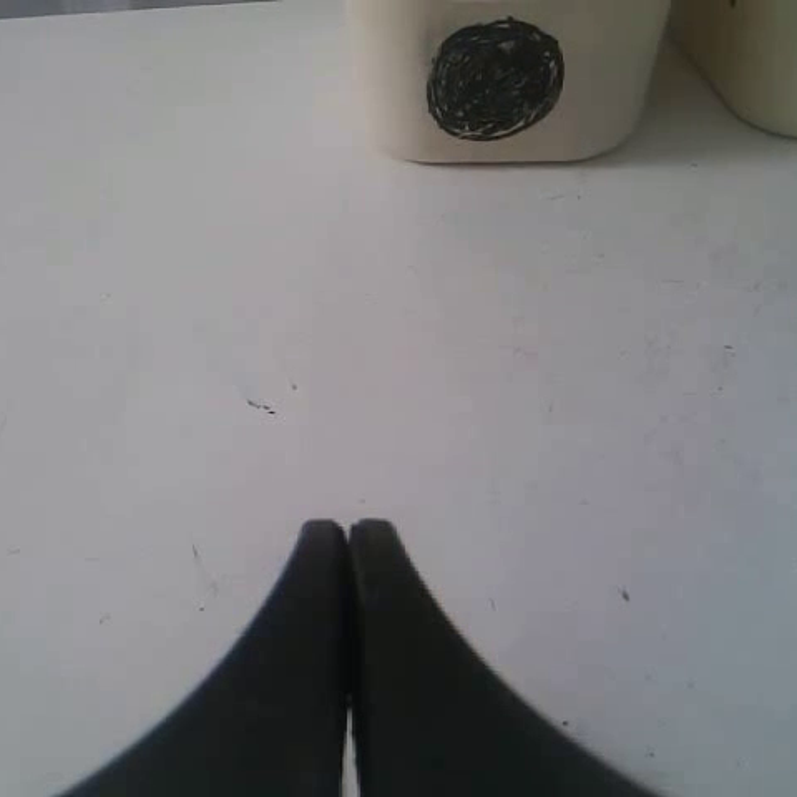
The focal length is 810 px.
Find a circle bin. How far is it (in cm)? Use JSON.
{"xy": [505, 85], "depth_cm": 41.5}
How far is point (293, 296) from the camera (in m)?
0.38
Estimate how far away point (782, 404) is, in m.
0.31
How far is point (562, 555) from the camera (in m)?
0.27
